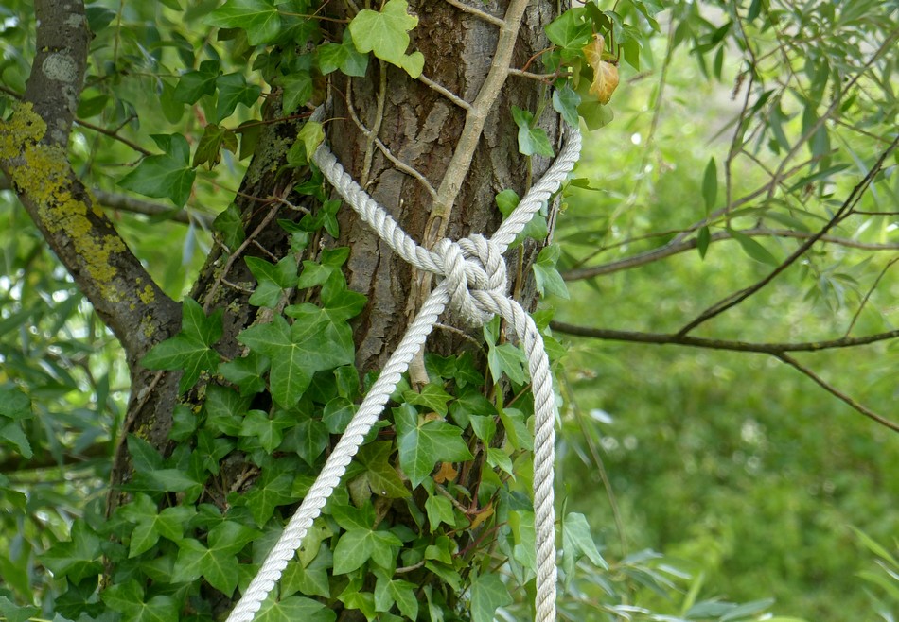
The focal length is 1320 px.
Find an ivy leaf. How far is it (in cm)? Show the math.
Position in the image: (298, 353)
Opposite edges: (240, 342), (352, 344)
Apparent span = √((352 - 240)² + (344 - 342)²) = 112 px
Physical span ≈ 7.0 cm
Depth = focal length × physical span / apparent span = 1320 × 7.0 / 112 = 82.5 cm
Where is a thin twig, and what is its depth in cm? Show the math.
Position in the image: (445, 93)
Opposite edges: (419, 76), (470, 109)
Apparent span = √((470 - 419)² + (109 - 76)²) = 61 px
Physical span ≈ 3.8 cm
Depth = focal length × physical span / apparent span = 1320 × 3.8 / 61 = 82.2 cm
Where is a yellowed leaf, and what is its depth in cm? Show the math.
Position in the image: (601, 70)
Opposite edges: (593, 35), (607, 103)
Apparent span = √((607 - 593)² + (103 - 35)²) = 69 px
Physical span ≈ 4.4 cm
Depth = focal length × physical span / apparent span = 1320 × 4.4 / 69 = 84.2 cm
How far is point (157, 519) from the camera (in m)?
0.862
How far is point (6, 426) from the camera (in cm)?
83.8
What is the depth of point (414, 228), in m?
0.837
